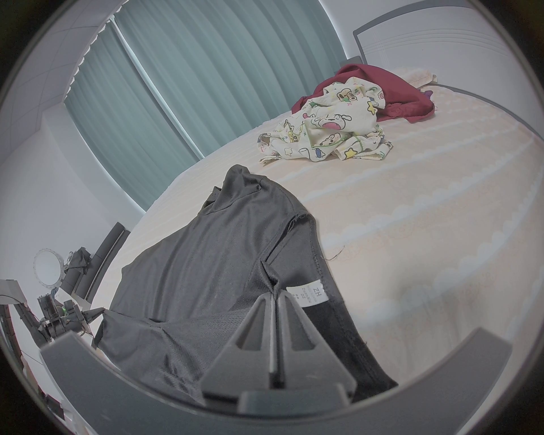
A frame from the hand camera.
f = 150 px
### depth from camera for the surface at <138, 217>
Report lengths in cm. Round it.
I'd say 205cm.

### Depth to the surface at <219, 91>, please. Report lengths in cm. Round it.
It's 107cm away.

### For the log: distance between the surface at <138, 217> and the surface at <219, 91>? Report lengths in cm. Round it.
Looks like 241cm.

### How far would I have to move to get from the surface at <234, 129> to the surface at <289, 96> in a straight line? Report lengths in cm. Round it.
roughly 63cm

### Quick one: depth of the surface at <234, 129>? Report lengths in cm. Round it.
134cm from the camera.

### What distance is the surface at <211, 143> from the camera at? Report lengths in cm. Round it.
Approximately 143cm.

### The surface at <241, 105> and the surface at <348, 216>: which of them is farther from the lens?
The surface at <241, 105> is the more distant one.

